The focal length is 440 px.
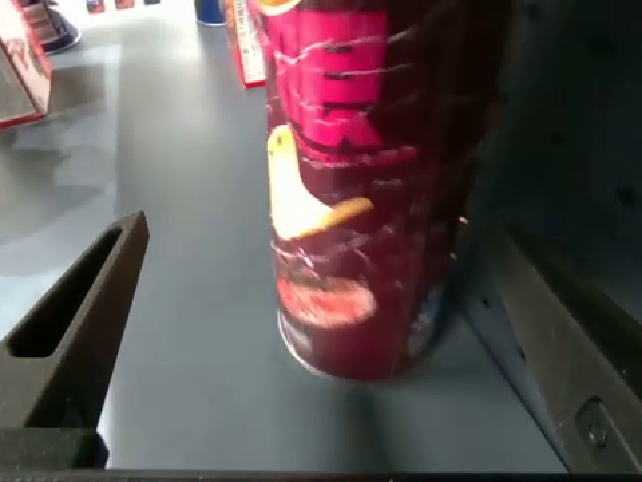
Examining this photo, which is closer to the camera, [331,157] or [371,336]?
[331,157]

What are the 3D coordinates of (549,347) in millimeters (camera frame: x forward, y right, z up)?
(95, 48, -22)

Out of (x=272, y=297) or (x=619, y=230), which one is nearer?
(x=619, y=230)

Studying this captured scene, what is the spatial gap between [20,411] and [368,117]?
0.08m

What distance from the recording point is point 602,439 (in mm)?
80

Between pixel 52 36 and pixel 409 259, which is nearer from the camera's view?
pixel 409 259

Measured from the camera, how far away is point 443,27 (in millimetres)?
81

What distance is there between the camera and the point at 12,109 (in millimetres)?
320

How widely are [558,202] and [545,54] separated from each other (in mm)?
40

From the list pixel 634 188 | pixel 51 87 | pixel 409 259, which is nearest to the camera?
pixel 634 188

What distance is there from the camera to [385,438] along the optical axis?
16.5cm

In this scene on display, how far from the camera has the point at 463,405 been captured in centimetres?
17.4

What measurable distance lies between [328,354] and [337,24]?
0.12 m

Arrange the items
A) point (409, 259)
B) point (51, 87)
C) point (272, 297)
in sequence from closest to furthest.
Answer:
point (409, 259), point (272, 297), point (51, 87)

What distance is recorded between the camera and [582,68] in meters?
0.11

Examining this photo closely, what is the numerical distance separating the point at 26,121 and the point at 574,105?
376 mm

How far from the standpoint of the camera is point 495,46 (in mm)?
91

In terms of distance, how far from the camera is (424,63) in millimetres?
85

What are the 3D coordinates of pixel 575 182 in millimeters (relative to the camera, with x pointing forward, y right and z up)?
(120, 67, 15)

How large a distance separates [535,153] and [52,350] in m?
0.13

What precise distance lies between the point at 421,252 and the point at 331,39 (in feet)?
0.22

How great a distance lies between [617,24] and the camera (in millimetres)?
98

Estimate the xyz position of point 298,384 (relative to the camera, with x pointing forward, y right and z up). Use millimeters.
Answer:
(181, -9, -60)
